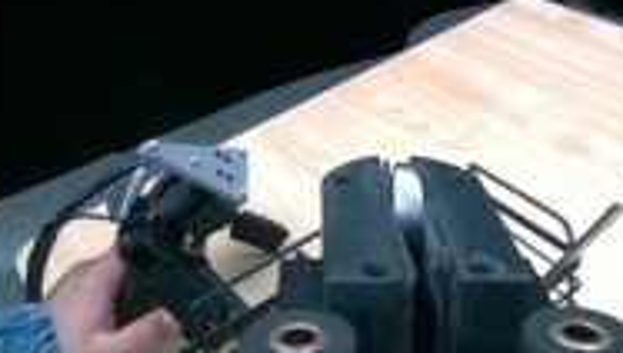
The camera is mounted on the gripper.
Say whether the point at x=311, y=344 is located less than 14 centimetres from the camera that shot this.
Yep

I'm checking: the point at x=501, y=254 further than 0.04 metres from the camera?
Yep

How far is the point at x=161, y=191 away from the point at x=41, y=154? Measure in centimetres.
It comes to 122.0 centimetres.

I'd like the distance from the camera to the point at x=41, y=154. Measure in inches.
About 61.5 inches from the camera.

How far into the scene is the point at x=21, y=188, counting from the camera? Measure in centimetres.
The depth is 159.0 centimetres.

